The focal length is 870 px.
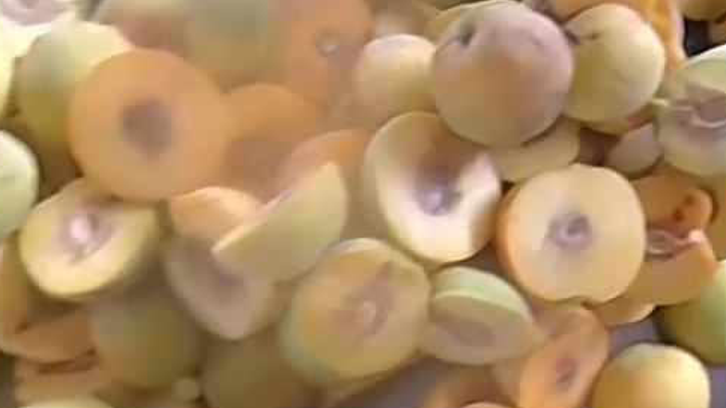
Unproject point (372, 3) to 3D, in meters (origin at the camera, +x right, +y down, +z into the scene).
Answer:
(0.006, -0.106, 0.470)

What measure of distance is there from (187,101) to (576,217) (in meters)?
0.183

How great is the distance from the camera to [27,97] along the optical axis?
43.4 cm

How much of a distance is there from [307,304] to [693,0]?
0.272m

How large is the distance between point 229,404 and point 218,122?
5.27 inches

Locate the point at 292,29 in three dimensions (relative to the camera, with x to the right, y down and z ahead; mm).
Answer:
(-33, -85, 436)

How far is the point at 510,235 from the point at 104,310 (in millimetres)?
185

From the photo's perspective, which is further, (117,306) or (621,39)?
(117,306)

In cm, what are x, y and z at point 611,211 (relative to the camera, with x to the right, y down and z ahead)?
(11.3, 0.3, 38.7)

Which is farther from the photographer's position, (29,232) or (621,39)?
(29,232)

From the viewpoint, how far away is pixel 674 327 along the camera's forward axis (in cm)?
42.3

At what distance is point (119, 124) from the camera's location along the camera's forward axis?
16.06 inches

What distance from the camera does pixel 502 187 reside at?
1.281ft

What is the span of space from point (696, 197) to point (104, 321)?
0.918 feet

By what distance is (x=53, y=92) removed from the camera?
426mm

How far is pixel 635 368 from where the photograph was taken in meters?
0.420

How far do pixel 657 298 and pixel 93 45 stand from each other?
0.295 metres

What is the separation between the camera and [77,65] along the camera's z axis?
42.6 cm

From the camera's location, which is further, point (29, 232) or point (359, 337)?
point (29, 232)

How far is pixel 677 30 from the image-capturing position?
43.0 centimetres

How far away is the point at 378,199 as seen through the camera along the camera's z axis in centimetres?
36.8
